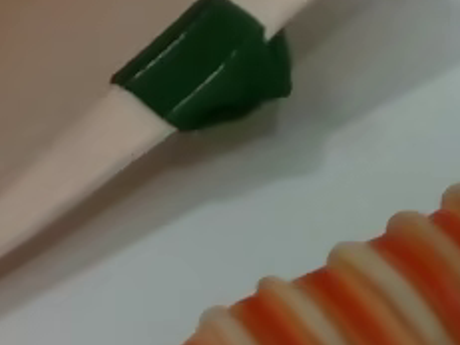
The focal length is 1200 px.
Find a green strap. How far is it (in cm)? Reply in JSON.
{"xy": [212, 68], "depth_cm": 33.6}
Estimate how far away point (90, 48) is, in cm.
36.6
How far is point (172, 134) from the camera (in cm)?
35.6
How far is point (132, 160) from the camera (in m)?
0.337
